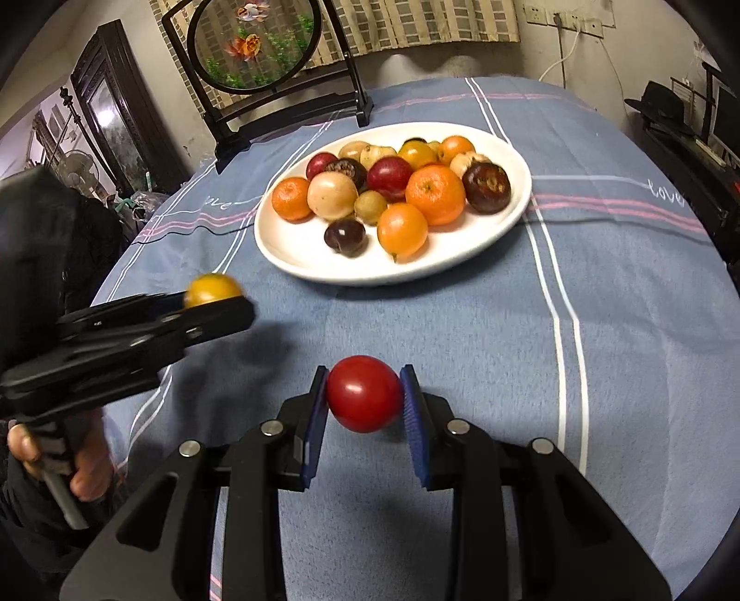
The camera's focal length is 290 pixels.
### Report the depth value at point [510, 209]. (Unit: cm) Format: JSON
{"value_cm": 18.3}

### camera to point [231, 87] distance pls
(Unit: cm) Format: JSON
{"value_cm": 43.1}

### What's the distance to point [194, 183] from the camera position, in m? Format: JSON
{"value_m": 0.526}

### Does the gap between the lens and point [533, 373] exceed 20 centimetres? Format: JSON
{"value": false}

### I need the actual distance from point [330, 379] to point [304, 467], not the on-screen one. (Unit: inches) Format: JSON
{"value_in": 1.8}

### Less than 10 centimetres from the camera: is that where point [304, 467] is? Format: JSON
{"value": true}

